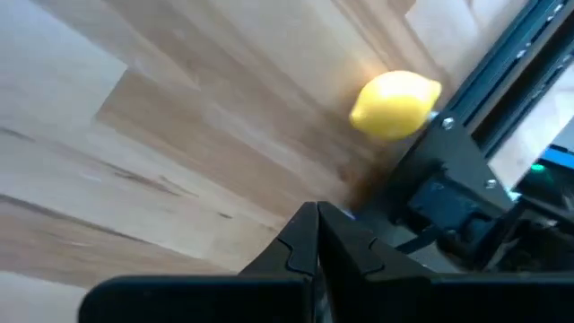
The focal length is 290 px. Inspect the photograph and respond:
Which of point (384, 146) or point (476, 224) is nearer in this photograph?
point (476, 224)

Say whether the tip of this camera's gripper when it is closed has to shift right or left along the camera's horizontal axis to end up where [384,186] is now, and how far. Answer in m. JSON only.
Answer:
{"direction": "right", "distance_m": 0.059}

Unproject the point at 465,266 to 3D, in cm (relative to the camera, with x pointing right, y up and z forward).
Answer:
(11.4, -6.9, 19.0)

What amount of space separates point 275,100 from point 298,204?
0.082 metres

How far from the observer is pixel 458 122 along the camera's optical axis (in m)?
0.225

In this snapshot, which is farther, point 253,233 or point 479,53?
point 479,53

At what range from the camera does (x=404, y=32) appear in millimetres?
201

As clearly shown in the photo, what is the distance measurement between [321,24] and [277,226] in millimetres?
142

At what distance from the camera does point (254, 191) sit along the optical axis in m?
0.200

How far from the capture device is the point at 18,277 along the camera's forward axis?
15.7 cm

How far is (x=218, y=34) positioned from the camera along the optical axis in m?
0.153

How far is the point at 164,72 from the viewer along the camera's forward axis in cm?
14.9

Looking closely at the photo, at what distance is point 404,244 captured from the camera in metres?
0.251

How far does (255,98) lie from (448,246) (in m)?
0.157

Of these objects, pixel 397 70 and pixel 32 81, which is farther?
pixel 397 70

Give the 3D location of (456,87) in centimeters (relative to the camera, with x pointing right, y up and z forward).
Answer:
(13.9, 6.2, 24.4)

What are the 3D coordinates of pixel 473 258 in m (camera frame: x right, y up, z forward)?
(0.118, -0.063, 0.188)

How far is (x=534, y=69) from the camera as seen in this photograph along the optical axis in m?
0.260

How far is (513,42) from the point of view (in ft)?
0.769

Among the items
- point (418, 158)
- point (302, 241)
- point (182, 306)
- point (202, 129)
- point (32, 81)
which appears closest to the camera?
point (182, 306)

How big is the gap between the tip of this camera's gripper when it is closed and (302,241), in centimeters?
3.8

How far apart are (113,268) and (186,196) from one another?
6.3cm

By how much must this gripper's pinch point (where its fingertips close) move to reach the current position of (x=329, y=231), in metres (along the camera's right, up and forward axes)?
(0.000, -0.001, -0.027)

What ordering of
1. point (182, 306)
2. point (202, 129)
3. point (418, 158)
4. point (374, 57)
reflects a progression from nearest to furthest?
point (182, 306) → point (202, 129) → point (374, 57) → point (418, 158)

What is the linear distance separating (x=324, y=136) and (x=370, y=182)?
2.64 inches

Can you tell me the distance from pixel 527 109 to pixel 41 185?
0.368 m

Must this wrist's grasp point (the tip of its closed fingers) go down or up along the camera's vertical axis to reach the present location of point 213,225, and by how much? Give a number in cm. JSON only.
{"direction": "down", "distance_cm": 2.5}
